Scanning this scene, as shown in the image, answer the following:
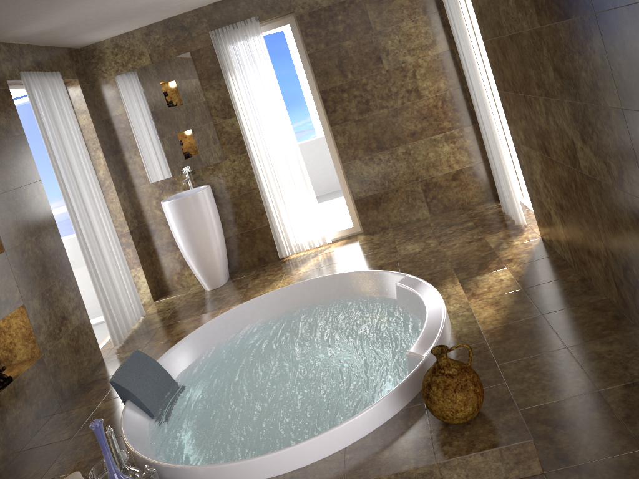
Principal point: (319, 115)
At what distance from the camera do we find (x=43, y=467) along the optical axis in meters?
2.84

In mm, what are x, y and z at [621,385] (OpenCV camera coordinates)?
(1182, 1059, 2113)

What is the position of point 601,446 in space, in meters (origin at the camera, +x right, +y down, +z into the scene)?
(0.97, 1.14, 1.86)

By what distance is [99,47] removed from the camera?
16.8 ft

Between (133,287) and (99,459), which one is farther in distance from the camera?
(133,287)

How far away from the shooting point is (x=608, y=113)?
2062mm

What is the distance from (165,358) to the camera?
3.24 m

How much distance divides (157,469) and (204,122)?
323 centimetres

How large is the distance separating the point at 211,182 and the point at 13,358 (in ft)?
6.97

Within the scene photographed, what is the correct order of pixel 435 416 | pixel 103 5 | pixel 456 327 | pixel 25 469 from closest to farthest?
pixel 435 416 → pixel 456 327 → pixel 25 469 → pixel 103 5

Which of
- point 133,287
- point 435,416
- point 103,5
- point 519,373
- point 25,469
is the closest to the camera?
point 435,416

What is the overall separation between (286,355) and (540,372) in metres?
1.37

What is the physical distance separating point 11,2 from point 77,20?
87 centimetres

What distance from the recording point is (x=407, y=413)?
2154mm

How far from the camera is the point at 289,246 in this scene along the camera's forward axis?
5.07 meters

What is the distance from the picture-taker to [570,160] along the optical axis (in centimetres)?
267

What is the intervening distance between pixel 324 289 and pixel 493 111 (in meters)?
2.14

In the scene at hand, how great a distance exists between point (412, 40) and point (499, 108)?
38.2 inches

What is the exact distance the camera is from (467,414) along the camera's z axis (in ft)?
6.35

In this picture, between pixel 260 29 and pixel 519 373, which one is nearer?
pixel 519 373

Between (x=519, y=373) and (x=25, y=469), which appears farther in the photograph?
(x=25, y=469)

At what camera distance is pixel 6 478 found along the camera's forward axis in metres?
2.84

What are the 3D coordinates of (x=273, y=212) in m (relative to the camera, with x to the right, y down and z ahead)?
(-0.43, 0.92, 5.10)
